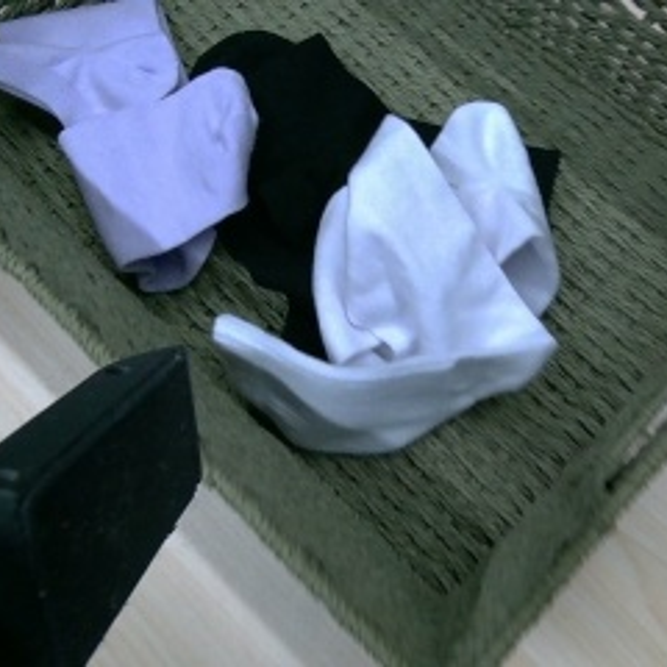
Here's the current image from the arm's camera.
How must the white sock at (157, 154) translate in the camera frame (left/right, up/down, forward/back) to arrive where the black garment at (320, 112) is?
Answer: right by 7.8 centimetres, then up by 2.4 centimetres, then forward by 1.2 centimetres
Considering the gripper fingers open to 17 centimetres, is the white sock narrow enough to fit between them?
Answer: yep
